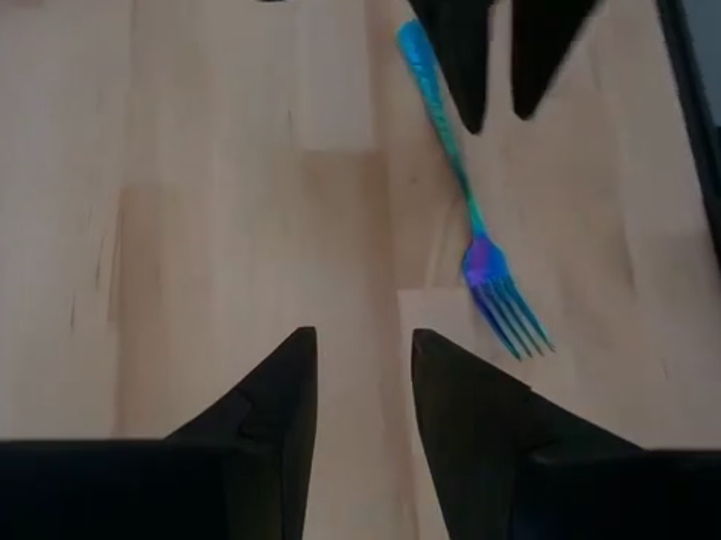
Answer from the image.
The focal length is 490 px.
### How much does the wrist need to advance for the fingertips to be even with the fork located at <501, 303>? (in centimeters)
14.4 cm

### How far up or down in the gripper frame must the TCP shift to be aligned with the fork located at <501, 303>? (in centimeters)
Down by 5.0 cm

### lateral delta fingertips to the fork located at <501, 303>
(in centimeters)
Right by 8.0 cm

